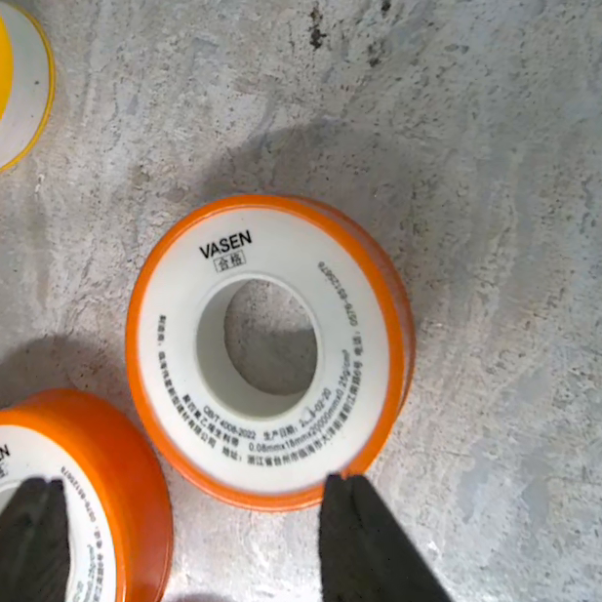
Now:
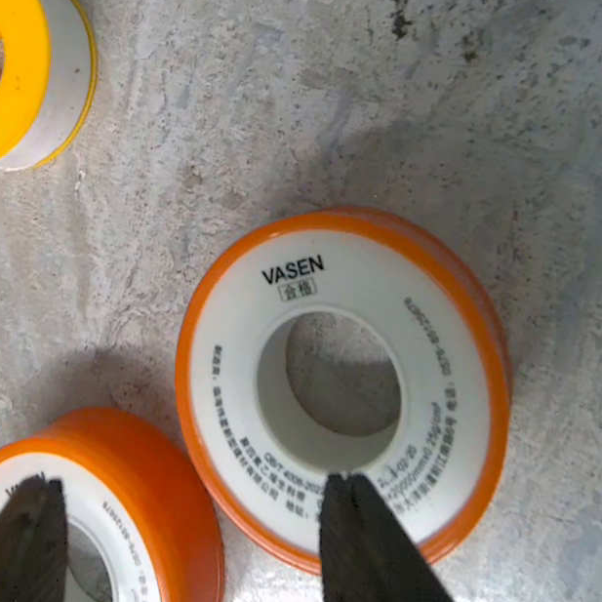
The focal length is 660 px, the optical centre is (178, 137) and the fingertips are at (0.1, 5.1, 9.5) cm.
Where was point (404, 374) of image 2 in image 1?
[320, 328]
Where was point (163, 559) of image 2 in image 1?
[118, 521]
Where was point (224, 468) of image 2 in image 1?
[168, 424]
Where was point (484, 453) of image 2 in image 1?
[385, 390]
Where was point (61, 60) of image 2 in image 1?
[22, 73]
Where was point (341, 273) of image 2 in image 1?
[266, 244]
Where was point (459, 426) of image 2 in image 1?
[365, 369]
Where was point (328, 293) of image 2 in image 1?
[255, 262]
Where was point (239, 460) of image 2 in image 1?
[181, 414]
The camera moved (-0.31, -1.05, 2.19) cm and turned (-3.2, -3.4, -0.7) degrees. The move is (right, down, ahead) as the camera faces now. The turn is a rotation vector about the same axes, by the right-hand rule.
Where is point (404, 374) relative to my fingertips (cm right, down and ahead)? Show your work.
Same point in image 1: (320, 328)
Lens distortion: small
Without the rotation = (320, 328) rotated by (3.2, 3.4, 0.7) degrees = (357, 293)
Disparity in y = 293 − 374 = -81 px
Pixels from centre = 293 − 137 = 156 px
Depth = (focal length × move down − pixels from centre × move ahead) ÷ disparity = (660 × (-1.05) − 156 × 2.19) ÷ (-81) = (-693 − 341.64) ÷ (-81) = -1034.64 ÷ (-81) = 12.8 cm
Right of the camera ≈ 4.4 cm
Down from the camera ≈ 4.3 cm
Offset = (right, down, depth) − fingertips = (4.4, 4.3, 12.8) − (0.1, 5.1, 9.5) = (4.3, -0.8, 3.3) cm
Would closing now pinch that exact spot? no
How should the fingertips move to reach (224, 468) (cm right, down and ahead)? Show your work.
Same point in image 1: (168, 424)
Lens distortion: small
Without the rotation = (168, 424) rotated by (3.2, 3.4, 0.7) degrees = (204, 381)
Disparity in y = 381 − 468 = -87 px
Pixels from centre = 381 − 137 = 244 px
Depth = (focal length × move down − pixels from centre × move ahead) ÷ disparity = (660 × (-1.05) − 244 × 2.19) ÷ (-87) = (-693 − 534.36) ÷ (-87) = -1227.36 ÷ (-87) = 14.1 cm
Right of the camera ≈ 1.0 cm
Down from the camera ≈ 6.6 cm
Offset = (right, down, depth) − fingertips = (1.0, 6.6, 14.1) − (0.1, 5.1, 9.5) = (0.9, 1.5, 4.6) cm
Would closing now pinch that exact spot? no
